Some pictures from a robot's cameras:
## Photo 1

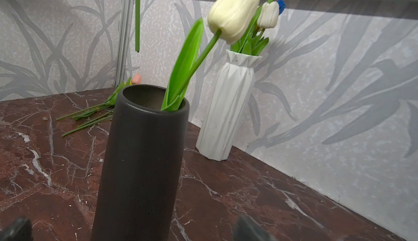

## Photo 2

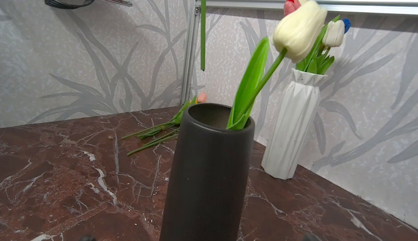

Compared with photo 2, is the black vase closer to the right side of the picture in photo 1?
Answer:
no
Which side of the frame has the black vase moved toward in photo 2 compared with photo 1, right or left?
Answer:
right
